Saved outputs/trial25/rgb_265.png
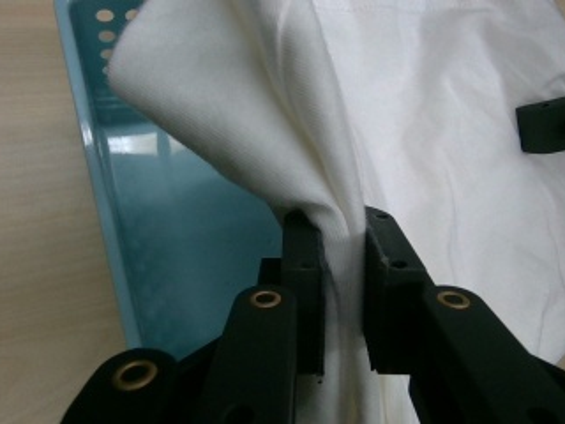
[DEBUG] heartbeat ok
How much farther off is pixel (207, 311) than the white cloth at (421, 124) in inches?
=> Approximately 3.7 inches.
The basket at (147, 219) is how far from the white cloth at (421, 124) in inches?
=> That's roughly 7.2 inches.
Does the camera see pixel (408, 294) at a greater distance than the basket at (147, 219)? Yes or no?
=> no
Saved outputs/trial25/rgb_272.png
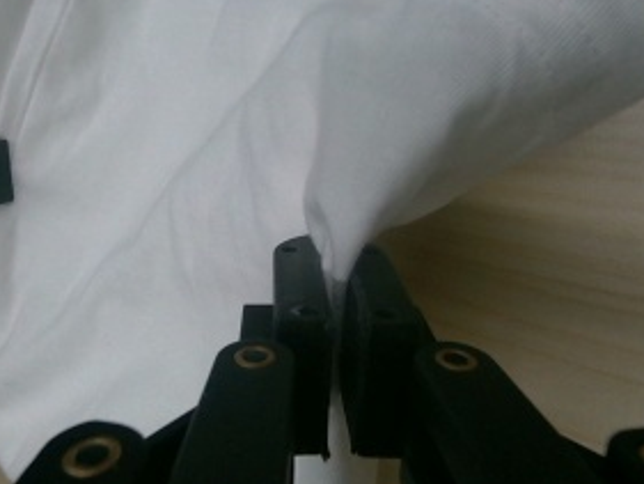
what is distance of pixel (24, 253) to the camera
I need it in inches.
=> Roughly 6.6 inches from the viewpoint.
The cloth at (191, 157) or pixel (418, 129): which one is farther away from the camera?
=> It's the cloth at (191, 157).
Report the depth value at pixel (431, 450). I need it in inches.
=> Somewhere near 2.5 inches.
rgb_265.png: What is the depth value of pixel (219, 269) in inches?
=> 10.5 inches.
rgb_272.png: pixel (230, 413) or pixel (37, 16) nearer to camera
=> The closer one is pixel (230, 413).
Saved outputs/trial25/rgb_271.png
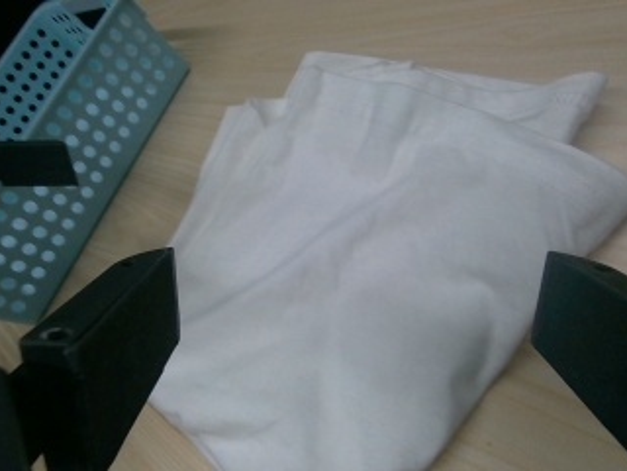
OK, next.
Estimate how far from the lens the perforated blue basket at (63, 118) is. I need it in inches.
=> It's roughly 12.8 inches from the lens.
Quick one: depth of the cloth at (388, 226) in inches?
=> Approximately 7.5 inches.
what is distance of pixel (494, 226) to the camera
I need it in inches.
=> Its depth is about 6.5 inches.
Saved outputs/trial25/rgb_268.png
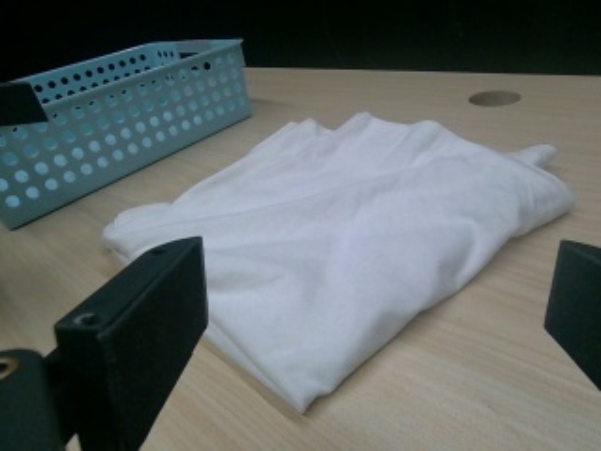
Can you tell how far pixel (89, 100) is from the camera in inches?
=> Approximately 14.2 inches.
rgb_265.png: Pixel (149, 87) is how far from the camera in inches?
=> Its depth is about 3.6 inches.
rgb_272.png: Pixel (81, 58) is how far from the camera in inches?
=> Its depth is about 6.3 inches.
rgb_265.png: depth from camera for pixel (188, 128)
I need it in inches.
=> 3.7 inches from the camera.
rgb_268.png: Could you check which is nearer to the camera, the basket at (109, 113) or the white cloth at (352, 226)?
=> The white cloth is closer to the camera.
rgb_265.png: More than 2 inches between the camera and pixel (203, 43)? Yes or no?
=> yes
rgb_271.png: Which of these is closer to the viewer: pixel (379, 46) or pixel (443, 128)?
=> The nearer one is pixel (443, 128).
